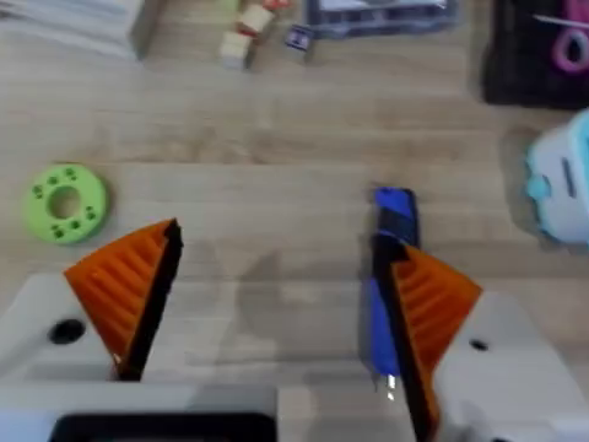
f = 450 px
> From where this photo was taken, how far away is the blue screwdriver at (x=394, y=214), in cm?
49.3 cm.
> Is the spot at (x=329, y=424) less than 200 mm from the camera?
No.
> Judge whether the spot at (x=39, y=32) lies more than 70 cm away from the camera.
No.
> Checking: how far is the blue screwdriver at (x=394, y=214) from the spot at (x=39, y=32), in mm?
473 mm.
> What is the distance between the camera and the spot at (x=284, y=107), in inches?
21.2 in.
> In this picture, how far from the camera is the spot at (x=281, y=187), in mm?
521 mm.
